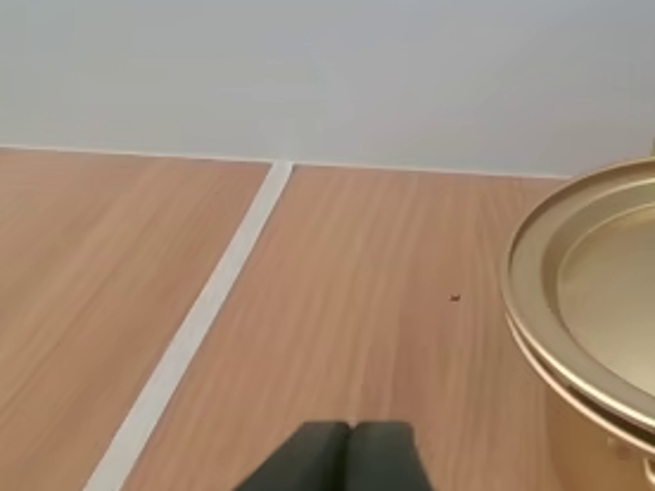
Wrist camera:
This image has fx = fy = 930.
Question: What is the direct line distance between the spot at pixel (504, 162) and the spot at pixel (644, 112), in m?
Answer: 0.078 meters

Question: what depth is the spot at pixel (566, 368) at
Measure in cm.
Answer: 23.6 centimeters

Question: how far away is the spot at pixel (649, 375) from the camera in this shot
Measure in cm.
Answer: 23.5 centimeters

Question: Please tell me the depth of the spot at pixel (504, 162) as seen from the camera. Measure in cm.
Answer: 48.8 centimeters

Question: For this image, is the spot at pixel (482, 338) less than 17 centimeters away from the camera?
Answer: No

